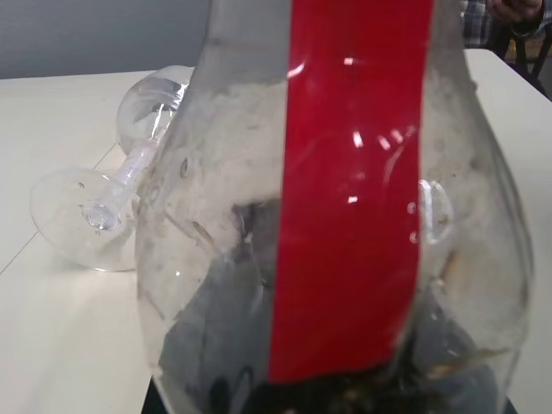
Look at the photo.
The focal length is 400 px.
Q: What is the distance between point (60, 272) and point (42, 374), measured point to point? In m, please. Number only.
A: 0.078
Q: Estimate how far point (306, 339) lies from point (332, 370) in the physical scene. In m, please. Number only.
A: 0.012
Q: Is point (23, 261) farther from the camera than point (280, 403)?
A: Yes.
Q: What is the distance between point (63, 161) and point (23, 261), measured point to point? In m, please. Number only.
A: 0.150
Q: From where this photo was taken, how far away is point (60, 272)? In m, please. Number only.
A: 0.254
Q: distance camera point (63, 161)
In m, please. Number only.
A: 0.384
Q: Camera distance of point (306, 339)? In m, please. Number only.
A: 0.072
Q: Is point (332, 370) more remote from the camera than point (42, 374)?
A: No.
